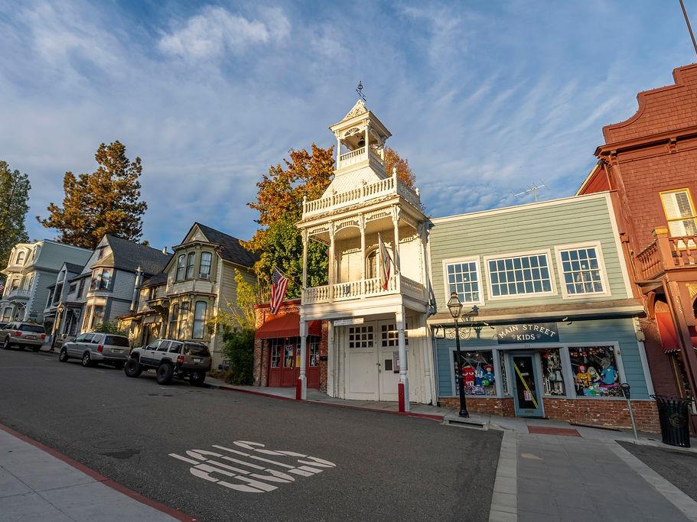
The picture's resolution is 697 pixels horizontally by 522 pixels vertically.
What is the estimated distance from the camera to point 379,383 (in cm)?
1500

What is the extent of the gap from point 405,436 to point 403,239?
9.18m

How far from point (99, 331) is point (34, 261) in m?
21.9

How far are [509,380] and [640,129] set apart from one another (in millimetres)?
9831

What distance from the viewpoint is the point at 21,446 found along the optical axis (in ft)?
19.5

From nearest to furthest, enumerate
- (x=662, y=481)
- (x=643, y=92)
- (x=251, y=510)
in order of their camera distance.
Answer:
1. (x=251, y=510)
2. (x=662, y=481)
3. (x=643, y=92)

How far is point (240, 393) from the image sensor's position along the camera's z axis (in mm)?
14865

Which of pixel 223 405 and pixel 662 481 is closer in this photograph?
pixel 662 481

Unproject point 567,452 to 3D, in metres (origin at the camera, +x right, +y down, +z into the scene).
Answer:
(4.76, 4.17, 8.16)

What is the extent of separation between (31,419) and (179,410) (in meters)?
3.18

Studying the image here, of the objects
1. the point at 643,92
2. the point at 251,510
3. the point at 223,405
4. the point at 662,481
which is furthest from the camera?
the point at 643,92

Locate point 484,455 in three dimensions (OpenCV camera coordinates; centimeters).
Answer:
(280, 401, 766)

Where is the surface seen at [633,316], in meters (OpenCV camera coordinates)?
(8.88, 1.72, 11.77)

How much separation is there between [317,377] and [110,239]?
1084 inches

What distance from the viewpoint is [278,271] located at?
17.3m

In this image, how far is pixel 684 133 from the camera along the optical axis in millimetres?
12245

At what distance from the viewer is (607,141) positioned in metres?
13.3

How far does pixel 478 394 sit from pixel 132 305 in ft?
95.3

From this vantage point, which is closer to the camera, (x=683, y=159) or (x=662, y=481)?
(x=662, y=481)

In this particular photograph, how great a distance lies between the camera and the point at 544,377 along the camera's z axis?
12647 millimetres

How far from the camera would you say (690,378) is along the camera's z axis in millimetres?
9767

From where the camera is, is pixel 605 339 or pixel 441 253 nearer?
pixel 605 339

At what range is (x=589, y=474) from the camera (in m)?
6.58
